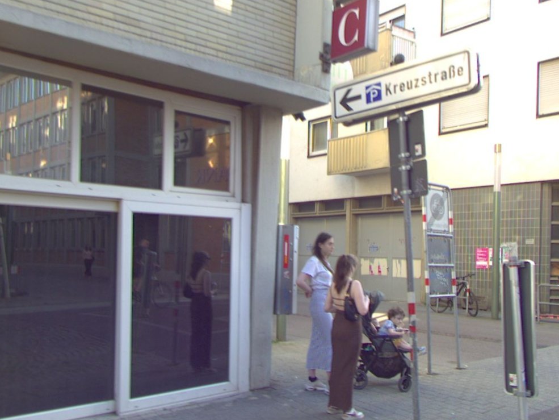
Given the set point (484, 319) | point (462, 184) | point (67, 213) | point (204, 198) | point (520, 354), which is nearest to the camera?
point (67, 213)

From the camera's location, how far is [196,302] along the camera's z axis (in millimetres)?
7185

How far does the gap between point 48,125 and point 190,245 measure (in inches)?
70.1

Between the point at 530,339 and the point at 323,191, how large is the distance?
12795mm

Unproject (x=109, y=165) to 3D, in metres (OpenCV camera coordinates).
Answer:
(-1.60, -0.39, 5.27)

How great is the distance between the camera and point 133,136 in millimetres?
5427

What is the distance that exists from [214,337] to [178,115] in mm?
2770

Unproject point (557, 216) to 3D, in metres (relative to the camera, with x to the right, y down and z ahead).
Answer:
(7.73, 0.19, 15.98)

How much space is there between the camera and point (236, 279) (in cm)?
611

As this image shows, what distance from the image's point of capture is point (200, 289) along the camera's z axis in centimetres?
602

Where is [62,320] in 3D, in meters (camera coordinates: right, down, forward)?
(-1.94, 0.94, 4.91)

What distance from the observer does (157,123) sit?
5.69 m

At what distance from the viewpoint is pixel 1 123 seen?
15.1 ft

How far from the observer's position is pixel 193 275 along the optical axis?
23.8ft

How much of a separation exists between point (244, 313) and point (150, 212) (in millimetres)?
1517

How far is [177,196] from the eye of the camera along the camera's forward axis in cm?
564

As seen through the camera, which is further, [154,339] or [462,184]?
[462,184]

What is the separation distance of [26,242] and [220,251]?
221 cm

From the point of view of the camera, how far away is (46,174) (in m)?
4.84

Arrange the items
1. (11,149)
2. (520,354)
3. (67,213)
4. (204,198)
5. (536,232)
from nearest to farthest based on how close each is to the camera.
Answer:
(11,149), (67,213), (204,198), (520,354), (536,232)

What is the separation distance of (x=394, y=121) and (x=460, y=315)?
3.90 m

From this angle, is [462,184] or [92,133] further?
[462,184]

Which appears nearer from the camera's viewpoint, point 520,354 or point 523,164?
point 520,354
